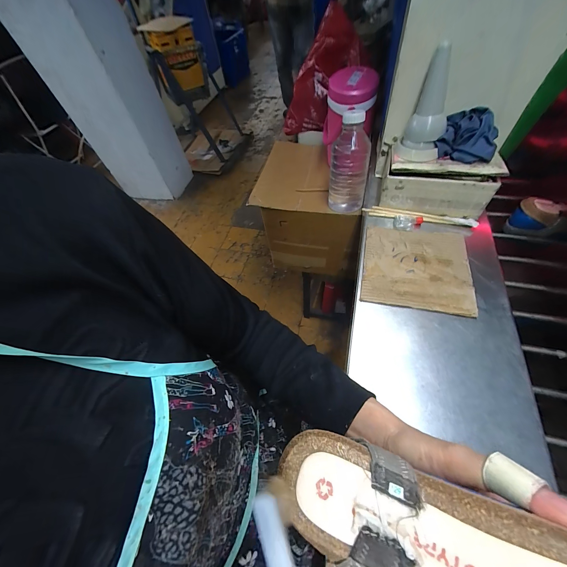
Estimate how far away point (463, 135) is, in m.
0.43
